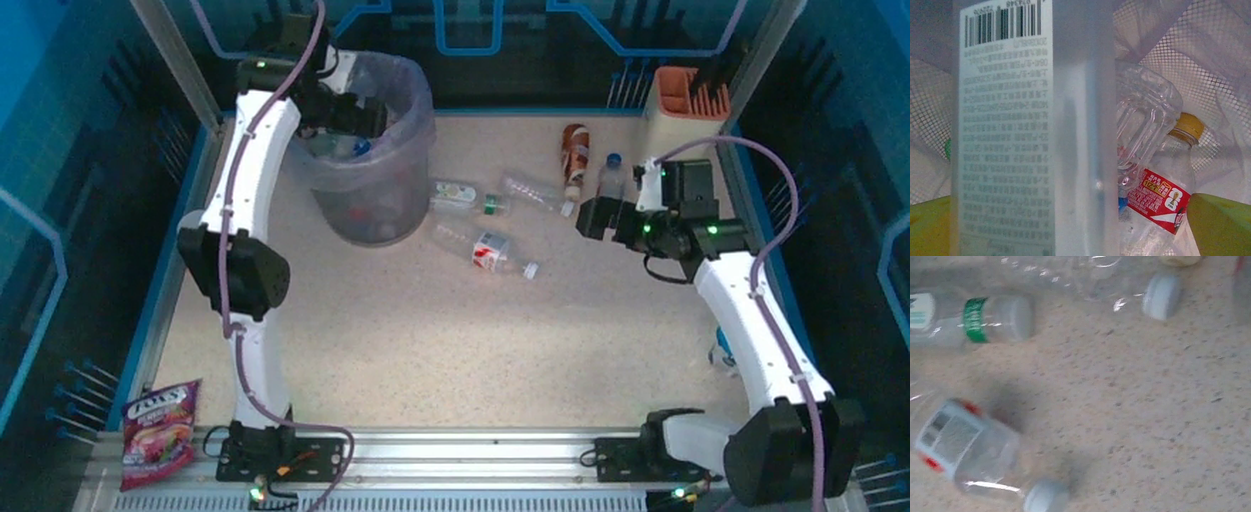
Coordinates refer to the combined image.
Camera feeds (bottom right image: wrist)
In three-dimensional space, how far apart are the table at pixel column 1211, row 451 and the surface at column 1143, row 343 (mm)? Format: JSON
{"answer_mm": 98}
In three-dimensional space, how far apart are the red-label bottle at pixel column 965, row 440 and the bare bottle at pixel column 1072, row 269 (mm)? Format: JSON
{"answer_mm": 150}
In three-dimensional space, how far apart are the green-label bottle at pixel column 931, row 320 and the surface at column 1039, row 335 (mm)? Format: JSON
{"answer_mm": 93}
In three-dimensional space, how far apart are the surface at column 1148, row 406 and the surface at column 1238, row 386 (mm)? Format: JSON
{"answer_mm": 65}
